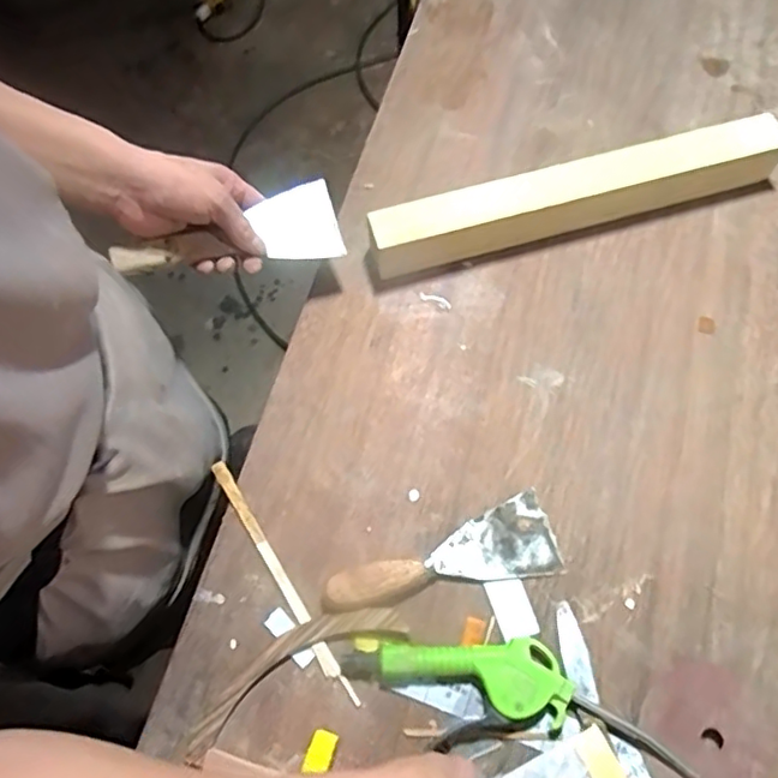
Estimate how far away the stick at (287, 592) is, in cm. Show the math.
Opposite edges: (216, 463), (354, 705)
Physical span across the view ≈ 21.9 cm
Apparent span = √((354 − 216)² + (705 − 463)²) = 279 px
Focal length ≈ 680 px
Depth = focal length × physical span ÷ apparent span = 680 × 21.9 ÷ 279 = 53.4 cm
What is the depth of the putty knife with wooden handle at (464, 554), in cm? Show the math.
Opposite edges: (324, 611), (550, 522)
Physical span across the view ≈ 18.9 cm
Apparent span = √((550 − 324)² + (611 − 522)²) = 243 px
Depth = focal length × physical span ÷ apparent span = 680 × 18.9 ÷ 243 = 52.9 cm
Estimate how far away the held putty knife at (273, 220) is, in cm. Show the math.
Opposite edges: (116, 270), (332, 204)
Physical span across the view ≈ 19.5 cm
Apparent span = √((332 − 116)² + (270 − 204)²) = 226 px
Depth = focal length × physical span ÷ apparent span = 680 × 19.5 ÷ 226 = 58.7 cm
